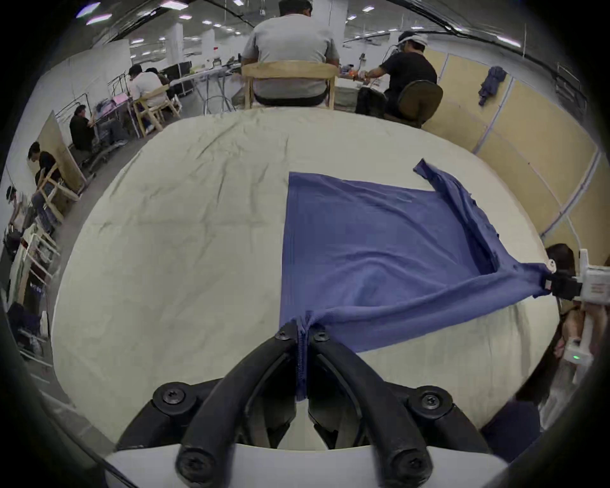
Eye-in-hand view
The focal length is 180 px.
farther from camera (the spot at (396, 317) vs the spot at (356, 104)): the spot at (356, 104)
the spot at (184, 359) distance from viewpoint: 167 millimeters
estimated depth of the spot at (261, 201): 314 millimeters
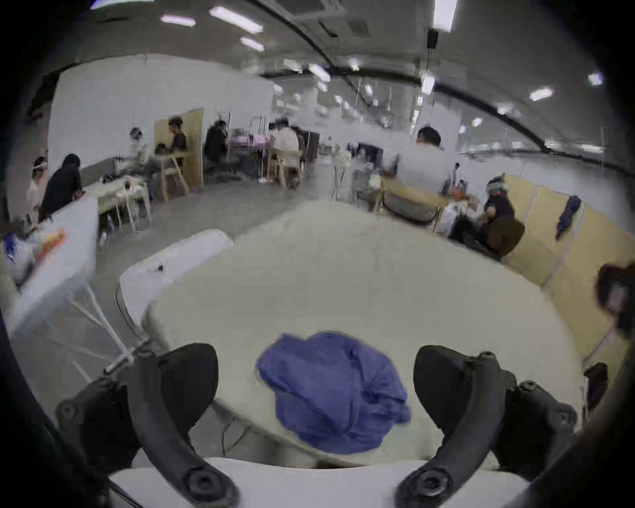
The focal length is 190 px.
farther from camera (the spot at (353, 309) vs the spot at (331, 387)): the spot at (353, 309)
the spot at (463, 168) distance from viewpoint: 4623 millimeters
estimated depth of the spot at (304, 224): 818 millimeters
